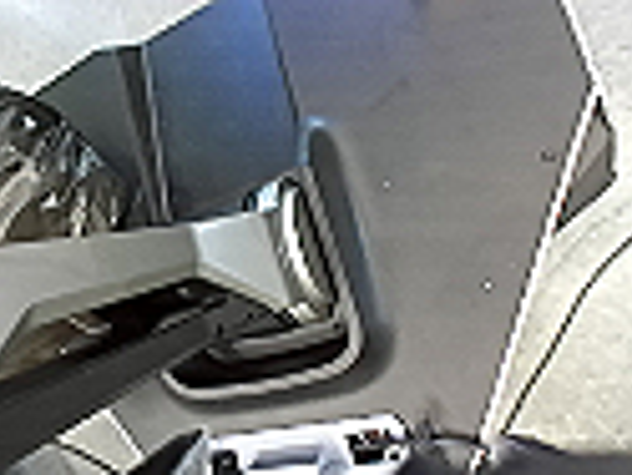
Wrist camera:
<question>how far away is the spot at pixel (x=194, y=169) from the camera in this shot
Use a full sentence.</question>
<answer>The spot at pixel (x=194, y=169) lies at roughly 50.9 cm from the camera.</answer>
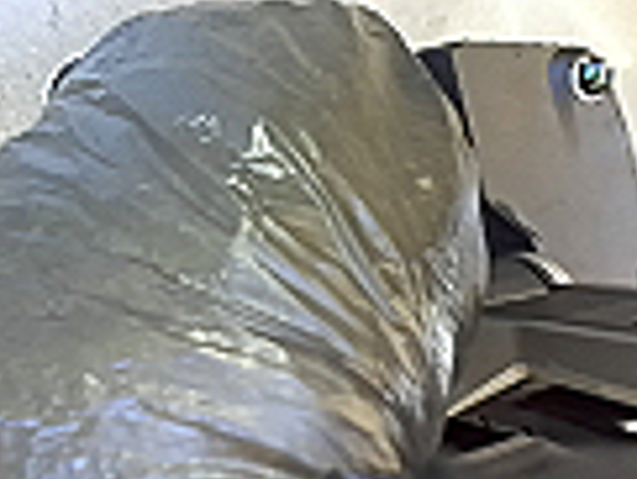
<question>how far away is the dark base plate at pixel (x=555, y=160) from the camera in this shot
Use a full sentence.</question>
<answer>The dark base plate at pixel (x=555, y=160) lies at roughly 56.9 cm from the camera.</answer>
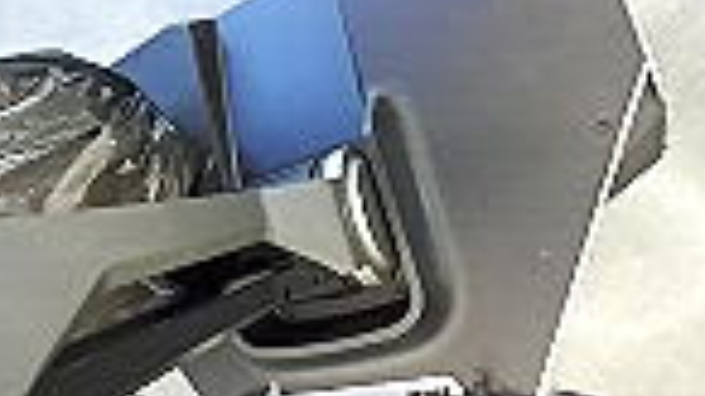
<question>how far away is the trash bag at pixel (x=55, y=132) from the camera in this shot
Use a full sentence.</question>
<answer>The trash bag at pixel (x=55, y=132) lies at roughly 30.7 cm from the camera.</answer>
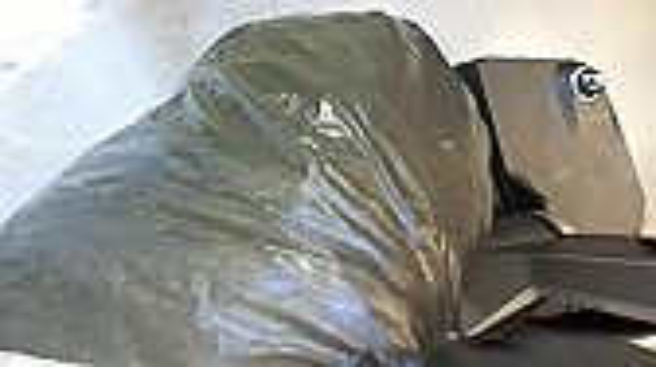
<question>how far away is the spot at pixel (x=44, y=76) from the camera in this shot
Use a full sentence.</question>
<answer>The spot at pixel (x=44, y=76) lies at roughly 72.3 cm from the camera.</answer>
